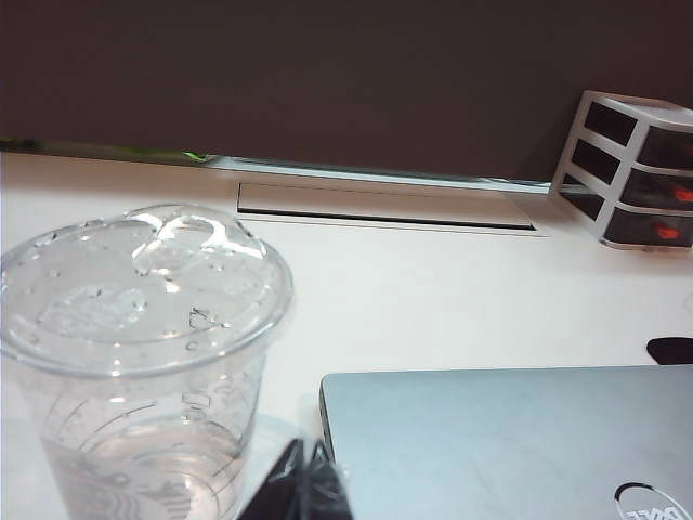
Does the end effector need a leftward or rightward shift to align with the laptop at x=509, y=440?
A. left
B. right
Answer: B
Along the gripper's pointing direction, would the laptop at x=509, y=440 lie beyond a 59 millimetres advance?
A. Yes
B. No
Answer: A
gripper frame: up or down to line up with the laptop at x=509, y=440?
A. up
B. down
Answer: B
